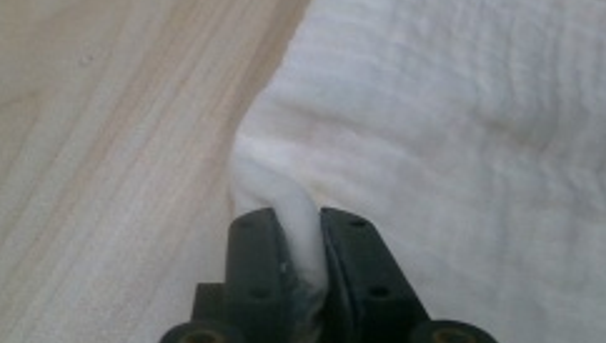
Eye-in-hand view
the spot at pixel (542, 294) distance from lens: 11.5 cm
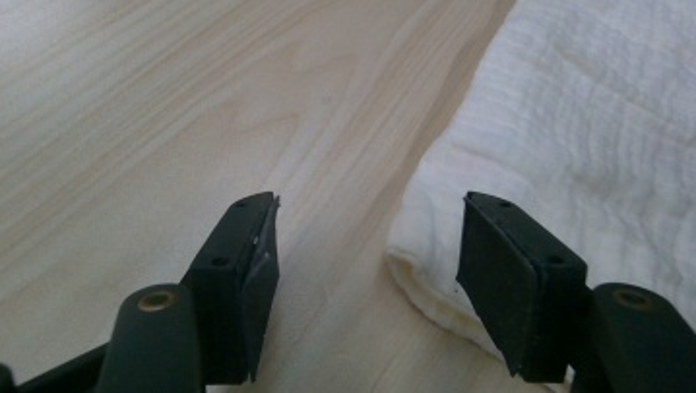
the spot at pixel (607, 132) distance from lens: 17.4 cm
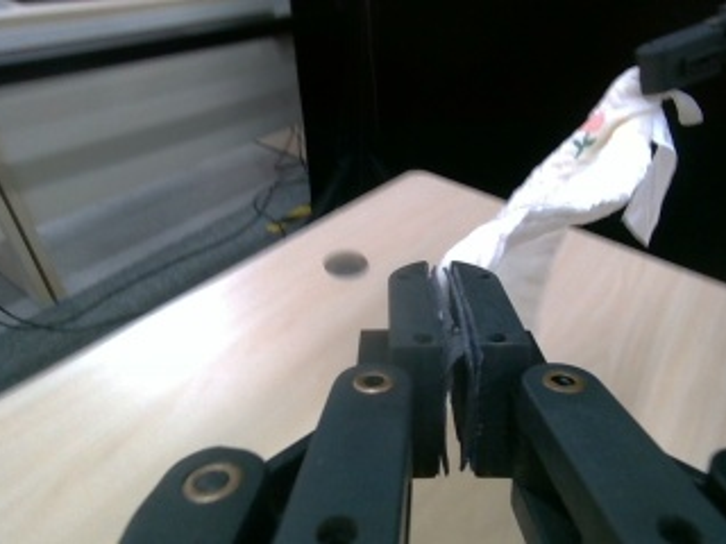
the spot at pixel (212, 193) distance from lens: 204.4 cm
